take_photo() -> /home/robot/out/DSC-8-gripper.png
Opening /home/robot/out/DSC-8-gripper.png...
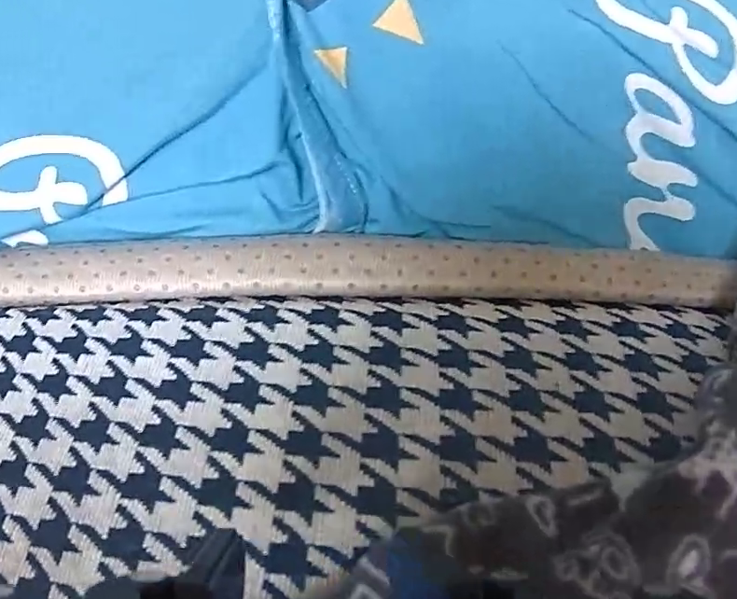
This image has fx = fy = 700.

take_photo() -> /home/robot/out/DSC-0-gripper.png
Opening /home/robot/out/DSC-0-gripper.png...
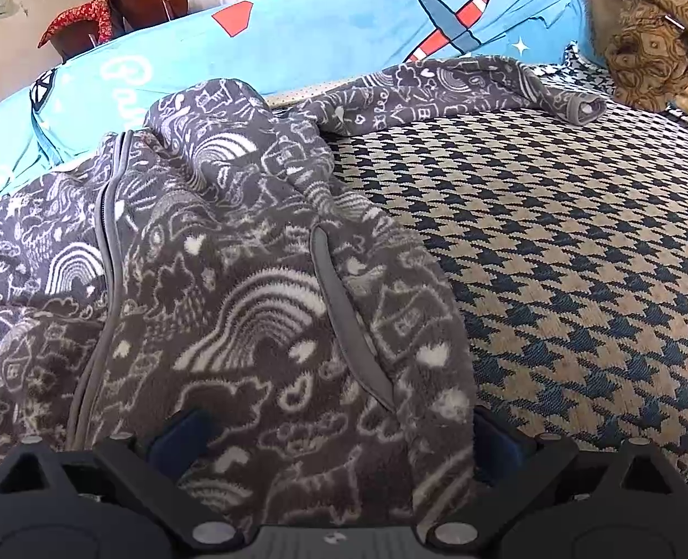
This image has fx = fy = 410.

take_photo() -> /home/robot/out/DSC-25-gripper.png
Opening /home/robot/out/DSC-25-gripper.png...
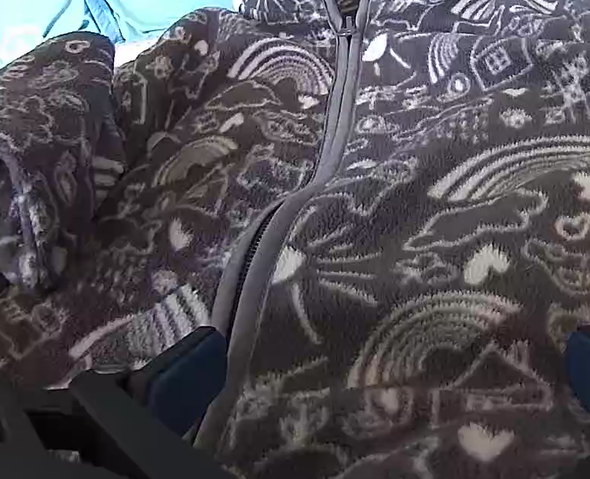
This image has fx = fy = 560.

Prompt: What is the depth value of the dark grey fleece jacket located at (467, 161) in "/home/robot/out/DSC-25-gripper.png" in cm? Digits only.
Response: 20.8

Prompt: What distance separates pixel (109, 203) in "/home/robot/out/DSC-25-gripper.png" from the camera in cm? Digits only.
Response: 26.0

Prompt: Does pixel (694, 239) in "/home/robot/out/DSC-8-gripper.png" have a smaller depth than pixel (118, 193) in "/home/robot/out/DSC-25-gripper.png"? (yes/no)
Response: no

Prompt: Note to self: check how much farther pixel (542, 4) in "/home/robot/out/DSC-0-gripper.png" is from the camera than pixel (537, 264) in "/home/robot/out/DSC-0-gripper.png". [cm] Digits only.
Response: 29.2

